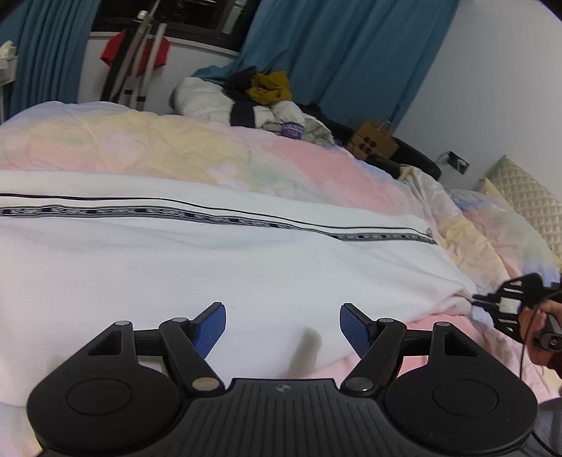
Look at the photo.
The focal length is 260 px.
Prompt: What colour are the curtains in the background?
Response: The curtains are blue.

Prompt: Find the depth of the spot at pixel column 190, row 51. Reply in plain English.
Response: I'd estimate 127 centimeters.

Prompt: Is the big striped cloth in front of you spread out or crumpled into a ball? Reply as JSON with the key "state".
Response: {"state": "spread out"}

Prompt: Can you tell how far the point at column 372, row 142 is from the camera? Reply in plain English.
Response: 169 centimeters, roughly.

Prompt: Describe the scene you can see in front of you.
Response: A large white cloth with dark stripes lies across a bed with a pastel, multicoloured sheet. Behind it are a pile of clothes and other items, with blue curtains hanging by a window. Your black gripper fingers are at the bottom of the view, and another robotic gripper is partly visible on the right.

